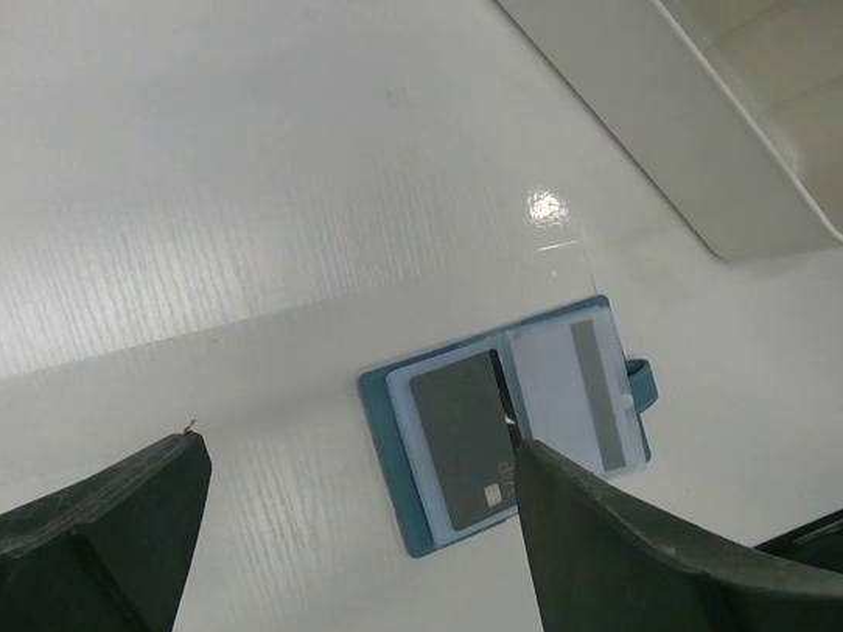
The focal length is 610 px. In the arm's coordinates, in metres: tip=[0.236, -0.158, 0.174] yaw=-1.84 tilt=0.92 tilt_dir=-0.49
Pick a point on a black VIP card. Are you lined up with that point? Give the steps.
Black VIP card: pixel (462, 397)
Where the gripper would land if lowered straight down: (283, 412)
Gap right in the image: about 0.093 m
Gap up in the image: about 0.007 m
Image right, in the arm's axes = (cos(yaw), sin(yaw)) = (cos(-1.84), sin(-1.84)) = (-0.266, -0.964)
Image up, in the arm's axes = (-sin(yaw), cos(yaw)) = (0.964, -0.266)
Move = gap right * image right + gap up * image up = 0.093 * (-0.266, -0.964) + 0.007 * (0.964, -0.266) = (-0.018, -0.092) m
Target = tip + move = (0.236, -0.158) + (-0.018, -0.092) = (0.218, -0.250) m
Length of the move = sqrt((-0.018)^2 + (-0.092)^2) = 0.094 m
Lined up (within 0.02 m)? 0.094 >= 0.02, so no
